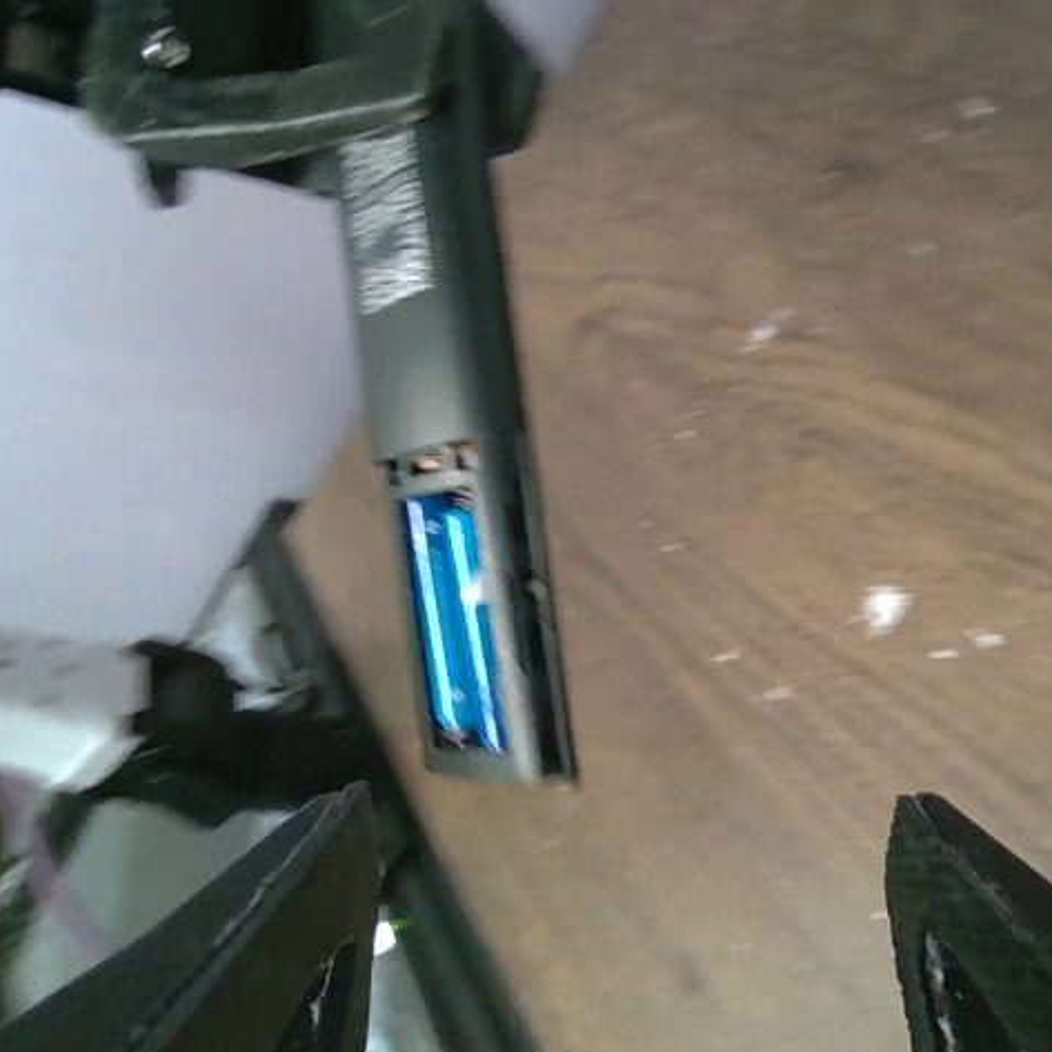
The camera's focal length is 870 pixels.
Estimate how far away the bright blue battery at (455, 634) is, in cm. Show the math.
Actual size ≈ 4.4 cm
Edges: (436, 497), (471, 742)
Size in the image = √((471 - 436)² + (742 - 497)²) = 247 px
Depth = focal length × actual size / size in the image = 870 × 4.4 / 247 = 15.5 cm
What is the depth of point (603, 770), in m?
0.420
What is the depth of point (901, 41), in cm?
43.7
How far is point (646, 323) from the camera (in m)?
0.504
